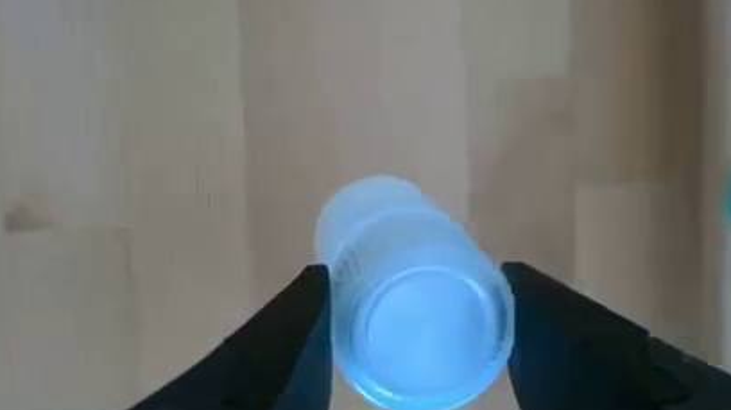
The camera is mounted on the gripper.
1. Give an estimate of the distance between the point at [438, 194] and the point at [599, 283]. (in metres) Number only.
0.084
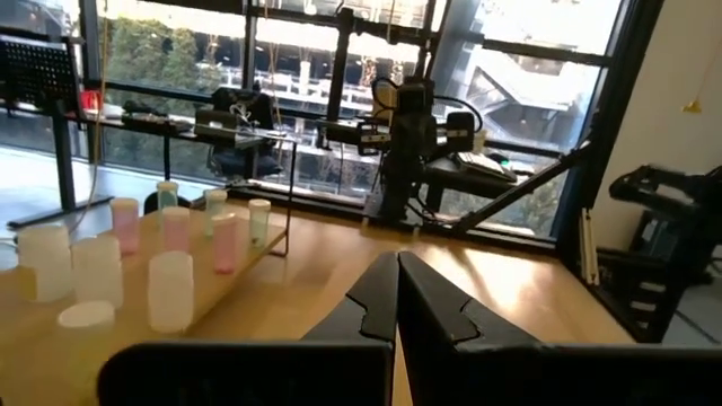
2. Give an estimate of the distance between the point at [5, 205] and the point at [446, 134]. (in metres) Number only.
3.332
